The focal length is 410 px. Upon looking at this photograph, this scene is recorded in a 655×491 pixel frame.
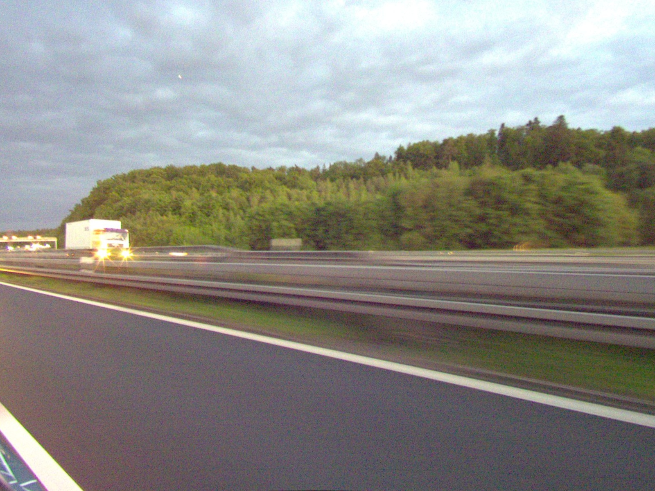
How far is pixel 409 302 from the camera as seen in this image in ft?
19.3

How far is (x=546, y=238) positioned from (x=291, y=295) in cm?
7651

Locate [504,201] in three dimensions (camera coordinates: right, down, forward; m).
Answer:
(30.78, -7.53, 71.67)

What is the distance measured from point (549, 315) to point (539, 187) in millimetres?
78169

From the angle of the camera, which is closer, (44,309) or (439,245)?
(44,309)

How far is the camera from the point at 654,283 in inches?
170

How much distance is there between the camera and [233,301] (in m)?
10.4

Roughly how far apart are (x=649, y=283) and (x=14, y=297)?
17.2 metres

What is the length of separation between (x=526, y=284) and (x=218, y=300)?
7.41 metres

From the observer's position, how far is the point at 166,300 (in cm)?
1147

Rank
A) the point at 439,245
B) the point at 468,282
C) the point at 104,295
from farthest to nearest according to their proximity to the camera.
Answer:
the point at 439,245, the point at 104,295, the point at 468,282

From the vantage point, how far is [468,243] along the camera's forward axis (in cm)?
7731

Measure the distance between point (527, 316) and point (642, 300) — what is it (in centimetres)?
133

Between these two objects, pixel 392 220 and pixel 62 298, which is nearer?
pixel 62 298

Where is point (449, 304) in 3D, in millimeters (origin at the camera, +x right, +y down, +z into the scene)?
(1654, 773, 5563)

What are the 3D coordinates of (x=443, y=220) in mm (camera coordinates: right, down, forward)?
(20440, -4238, 72040)

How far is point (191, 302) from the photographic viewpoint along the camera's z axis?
35.1ft

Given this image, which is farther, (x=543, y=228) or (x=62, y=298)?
(x=543, y=228)

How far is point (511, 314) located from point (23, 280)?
2294 cm

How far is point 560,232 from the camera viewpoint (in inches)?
2929

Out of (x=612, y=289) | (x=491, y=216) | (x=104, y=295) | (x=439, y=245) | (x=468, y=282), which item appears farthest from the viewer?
(x=439, y=245)

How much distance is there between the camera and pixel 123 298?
12268mm

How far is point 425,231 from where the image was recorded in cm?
7424
